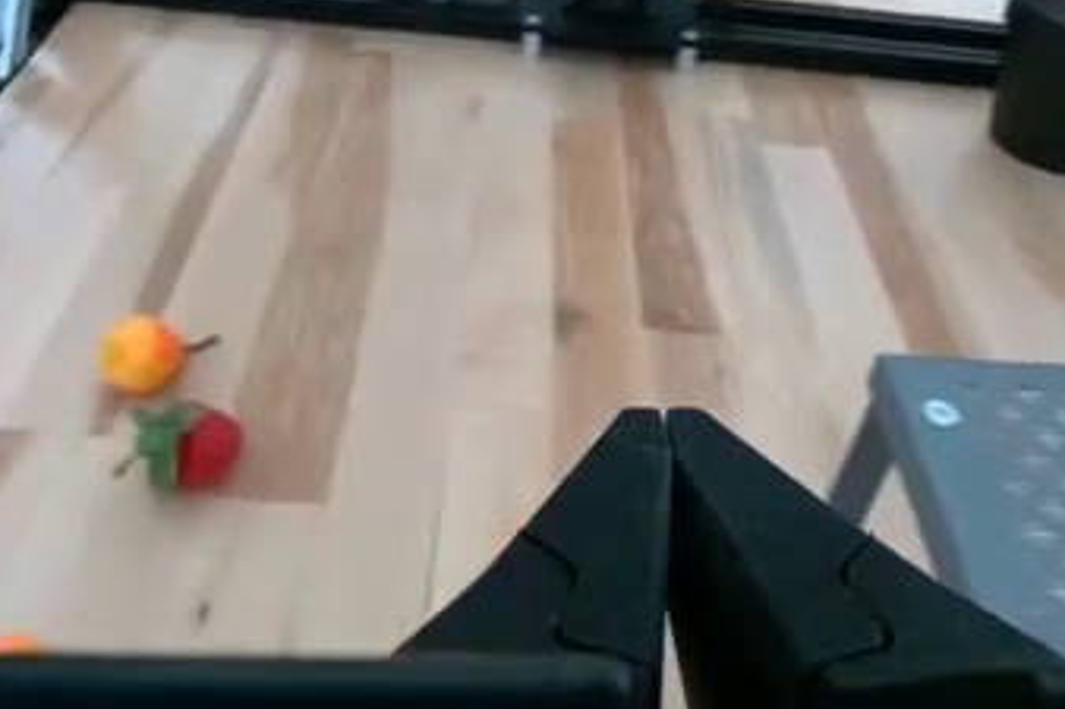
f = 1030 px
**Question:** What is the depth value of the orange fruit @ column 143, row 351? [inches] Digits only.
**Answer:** 16.2

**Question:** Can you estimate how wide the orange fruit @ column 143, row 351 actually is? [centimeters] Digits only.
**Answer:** 3.1

